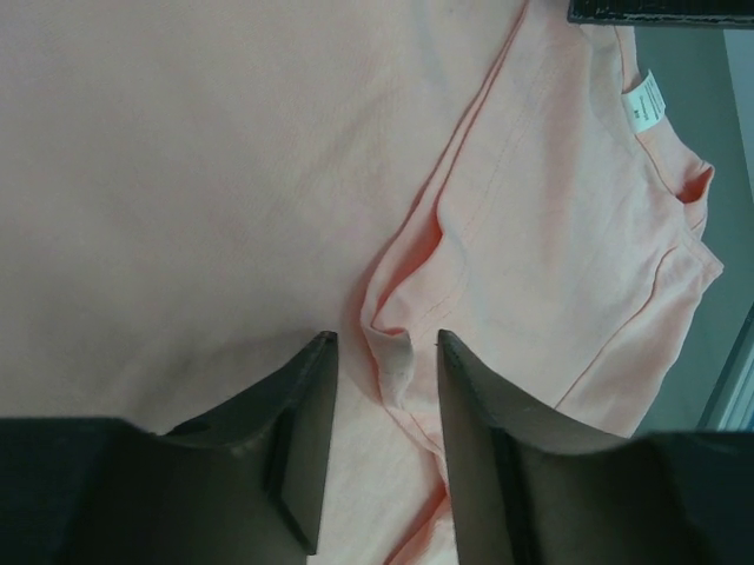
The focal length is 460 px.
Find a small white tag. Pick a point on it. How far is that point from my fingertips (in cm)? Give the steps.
Where the fingertips would meet: pixel (385, 342), depth ≈ 14.9 cm
Small white tag: pixel (642, 102), depth ≈ 25.2 cm
Ahead = object depth − fingertip depth = 25.2 − 14.9 = 10.3 cm
Right of the fingertips ≈ 14.3 cm
Down from the fingertips ≈ -11.9 cm
Total distance = √(ahead² + right² + down²) = √(10.3² + 14.3² + (-11.9)²) = 21.3 cm
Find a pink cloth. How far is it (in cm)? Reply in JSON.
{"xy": [218, 164], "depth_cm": 12.9}
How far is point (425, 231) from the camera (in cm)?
17.4
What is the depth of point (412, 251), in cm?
17.2
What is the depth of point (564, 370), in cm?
23.6
